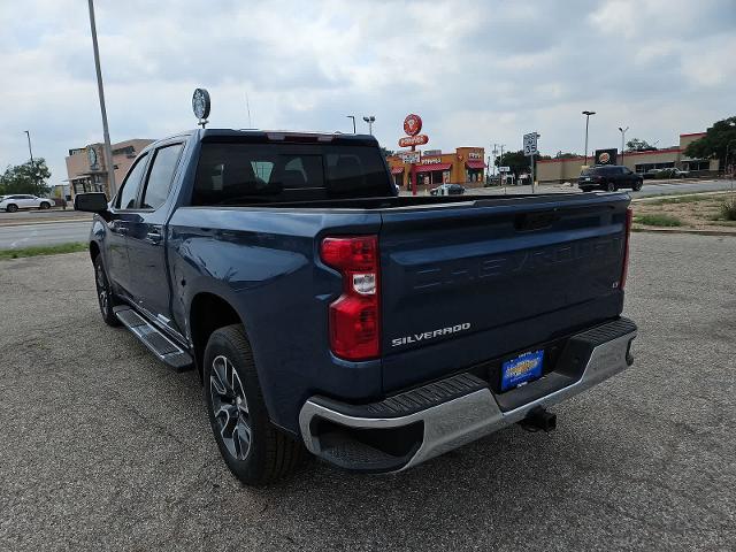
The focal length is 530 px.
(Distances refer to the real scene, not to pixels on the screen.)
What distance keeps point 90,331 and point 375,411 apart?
16.4 ft

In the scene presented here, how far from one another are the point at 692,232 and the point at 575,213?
11113 mm

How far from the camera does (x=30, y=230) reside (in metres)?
23.1

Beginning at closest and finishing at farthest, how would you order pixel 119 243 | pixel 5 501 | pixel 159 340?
1. pixel 5 501
2. pixel 159 340
3. pixel 119 243

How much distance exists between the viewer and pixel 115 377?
4484 millimetres

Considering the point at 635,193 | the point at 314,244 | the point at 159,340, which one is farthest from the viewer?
the point at 635,193

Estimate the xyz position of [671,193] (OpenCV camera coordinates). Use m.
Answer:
(17.80, -4.83, 31.31)

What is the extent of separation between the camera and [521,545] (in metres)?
2.33

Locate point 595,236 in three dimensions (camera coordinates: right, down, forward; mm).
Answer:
(1204, -210, 2826)

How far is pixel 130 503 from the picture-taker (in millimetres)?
2723

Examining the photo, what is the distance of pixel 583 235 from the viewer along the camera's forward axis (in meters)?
2.76

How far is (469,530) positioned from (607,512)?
0.68 meters

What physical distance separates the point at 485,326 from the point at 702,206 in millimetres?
20354

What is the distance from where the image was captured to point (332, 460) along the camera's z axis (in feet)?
6.97

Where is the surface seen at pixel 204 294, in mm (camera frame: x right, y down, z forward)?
(-919, 106, 2988)

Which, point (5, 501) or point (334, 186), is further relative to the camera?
point (334, 186)

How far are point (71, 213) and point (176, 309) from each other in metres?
43.8

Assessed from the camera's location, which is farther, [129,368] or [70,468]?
[129,368]

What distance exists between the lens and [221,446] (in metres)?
2.97

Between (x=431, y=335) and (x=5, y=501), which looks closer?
(x=431, y=335)

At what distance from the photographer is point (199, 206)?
338 cm

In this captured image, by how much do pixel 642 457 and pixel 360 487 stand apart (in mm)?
1592

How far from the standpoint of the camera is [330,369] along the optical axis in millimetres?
2098
